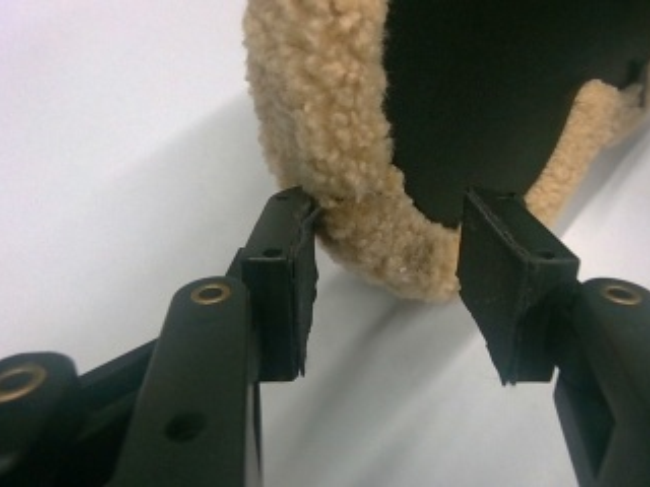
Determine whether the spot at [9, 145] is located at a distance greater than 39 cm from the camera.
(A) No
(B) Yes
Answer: (A)
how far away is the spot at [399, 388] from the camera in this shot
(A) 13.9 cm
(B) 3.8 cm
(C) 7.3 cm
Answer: (A)
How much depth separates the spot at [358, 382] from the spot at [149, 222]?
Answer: 2.4 cm
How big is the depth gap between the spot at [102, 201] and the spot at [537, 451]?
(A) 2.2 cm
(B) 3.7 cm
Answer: (B)
